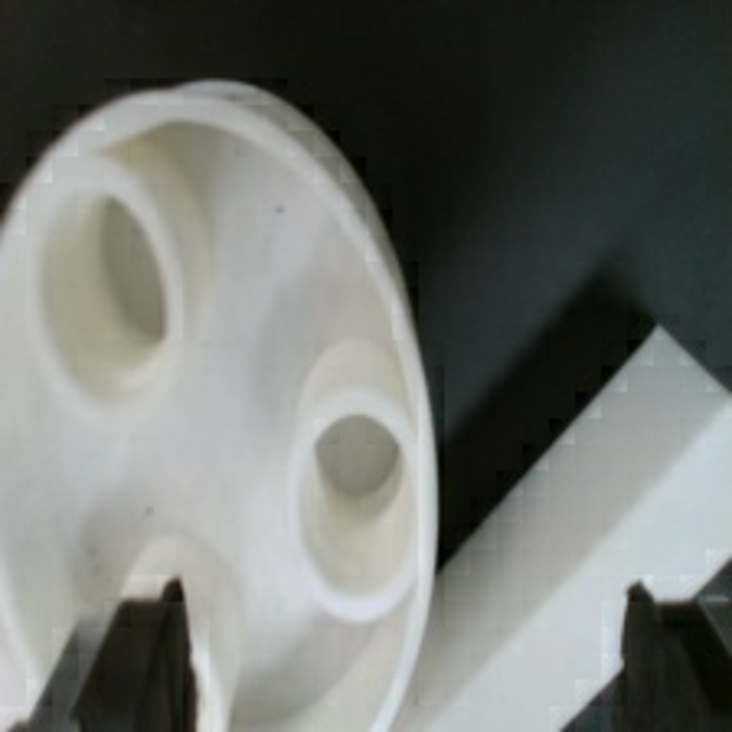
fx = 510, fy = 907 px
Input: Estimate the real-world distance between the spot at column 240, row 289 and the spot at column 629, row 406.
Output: About 9.9 centimetres.
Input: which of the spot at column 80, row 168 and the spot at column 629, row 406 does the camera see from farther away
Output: It would be the spot at column 629, row 406.
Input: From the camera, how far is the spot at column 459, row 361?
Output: About 14.0 centimetres from the camera.
